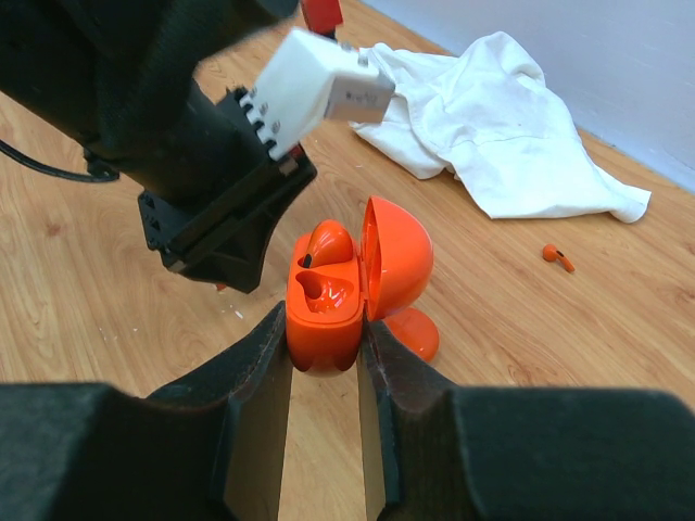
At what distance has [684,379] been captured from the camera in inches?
12.89

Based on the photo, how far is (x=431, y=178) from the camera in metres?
0.461

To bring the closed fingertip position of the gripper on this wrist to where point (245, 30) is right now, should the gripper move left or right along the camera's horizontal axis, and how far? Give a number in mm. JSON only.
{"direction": "left", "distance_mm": 25}

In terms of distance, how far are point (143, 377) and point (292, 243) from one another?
0.164 meters

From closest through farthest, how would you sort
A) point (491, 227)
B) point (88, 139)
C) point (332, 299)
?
point (332, 299)
point (88, 139)
point (491, 227)

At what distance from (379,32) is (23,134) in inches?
20.93

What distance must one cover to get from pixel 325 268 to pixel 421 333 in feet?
0.687

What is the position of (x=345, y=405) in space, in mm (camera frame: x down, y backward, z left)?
(104, -297, -1)

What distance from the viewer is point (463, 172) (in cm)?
42.5

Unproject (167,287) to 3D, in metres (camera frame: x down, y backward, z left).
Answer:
(0.024, -0.350, 0.147)

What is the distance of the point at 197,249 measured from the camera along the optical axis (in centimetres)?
23.2

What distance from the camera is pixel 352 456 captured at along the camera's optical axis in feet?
0.904

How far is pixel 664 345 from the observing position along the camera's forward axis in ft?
1.134

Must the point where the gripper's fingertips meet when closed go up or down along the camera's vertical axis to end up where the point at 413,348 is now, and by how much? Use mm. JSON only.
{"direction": "down", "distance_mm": 47}

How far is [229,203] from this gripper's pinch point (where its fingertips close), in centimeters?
10.0

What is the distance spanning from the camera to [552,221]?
16.98 inches

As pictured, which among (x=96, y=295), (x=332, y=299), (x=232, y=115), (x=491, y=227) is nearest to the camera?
(x=332, y=299)

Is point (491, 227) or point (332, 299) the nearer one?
point (332, 299)

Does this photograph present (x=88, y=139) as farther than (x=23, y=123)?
No

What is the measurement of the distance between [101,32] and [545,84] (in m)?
0.551

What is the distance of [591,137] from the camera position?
0.535 meters

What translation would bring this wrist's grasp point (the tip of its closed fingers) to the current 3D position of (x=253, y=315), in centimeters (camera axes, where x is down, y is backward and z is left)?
(2.7, -18.9, 6.6)

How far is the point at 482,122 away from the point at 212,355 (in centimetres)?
37.0

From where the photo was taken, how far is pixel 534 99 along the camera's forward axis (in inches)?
20.08

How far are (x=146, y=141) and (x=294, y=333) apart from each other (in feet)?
0.399

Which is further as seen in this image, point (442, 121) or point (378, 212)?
point (442, 121)

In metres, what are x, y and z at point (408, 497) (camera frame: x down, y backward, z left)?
(0.032, -0.057, -0.009)
